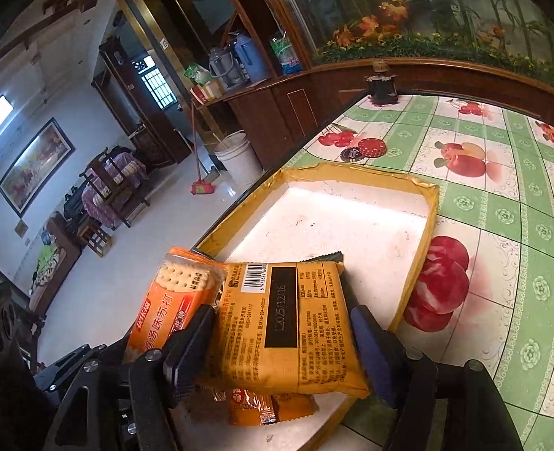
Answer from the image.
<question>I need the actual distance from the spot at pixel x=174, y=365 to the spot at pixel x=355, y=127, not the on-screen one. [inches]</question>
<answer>15.9 in.</answer>
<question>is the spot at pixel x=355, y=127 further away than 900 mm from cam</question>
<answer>No.</answer>
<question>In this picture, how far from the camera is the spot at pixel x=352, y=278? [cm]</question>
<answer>17.9 cm.</answer>
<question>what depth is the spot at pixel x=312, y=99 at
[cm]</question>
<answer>123.2 cm.</answer>
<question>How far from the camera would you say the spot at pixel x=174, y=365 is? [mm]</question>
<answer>64 mm.</answer>
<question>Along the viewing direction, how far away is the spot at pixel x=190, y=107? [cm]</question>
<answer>187.4 cm.</answer>
